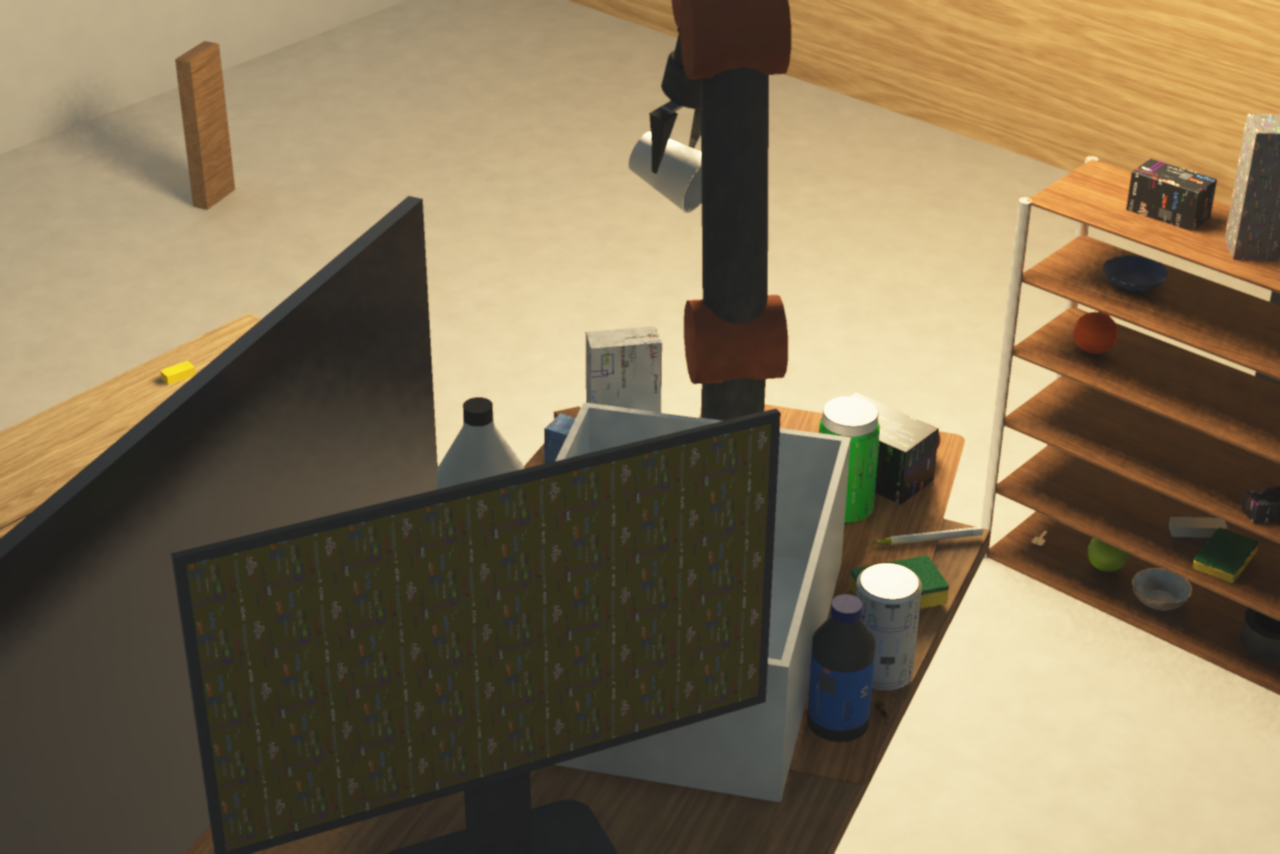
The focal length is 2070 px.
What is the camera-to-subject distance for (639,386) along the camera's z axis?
95.40 inches

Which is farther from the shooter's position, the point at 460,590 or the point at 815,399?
the point at 815,399

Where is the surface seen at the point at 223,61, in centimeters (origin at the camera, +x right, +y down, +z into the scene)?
(-115.0, -100.9, 571.5)

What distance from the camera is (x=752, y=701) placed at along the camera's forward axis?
192.1cm

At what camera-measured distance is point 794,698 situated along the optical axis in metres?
2.018

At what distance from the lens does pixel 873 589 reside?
210.3 cm

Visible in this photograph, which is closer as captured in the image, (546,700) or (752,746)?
(546,700)

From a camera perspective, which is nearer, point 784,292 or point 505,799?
point 505,799

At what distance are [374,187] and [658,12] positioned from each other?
1241 mm

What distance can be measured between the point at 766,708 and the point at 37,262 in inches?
128.96

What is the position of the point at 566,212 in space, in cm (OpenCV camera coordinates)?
(-17.8, -52.0, 501.9)

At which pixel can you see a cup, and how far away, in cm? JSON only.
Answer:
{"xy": [671, 172], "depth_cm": 275.8}

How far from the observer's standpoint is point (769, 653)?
2204 mm

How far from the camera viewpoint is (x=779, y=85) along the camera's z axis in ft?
18.577

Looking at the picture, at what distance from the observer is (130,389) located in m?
3.456

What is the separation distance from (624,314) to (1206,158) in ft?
4.865

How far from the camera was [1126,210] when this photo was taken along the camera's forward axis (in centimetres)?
343.1

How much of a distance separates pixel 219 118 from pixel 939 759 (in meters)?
2.527

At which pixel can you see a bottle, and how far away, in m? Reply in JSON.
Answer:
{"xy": [841, 673], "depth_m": 2.042}
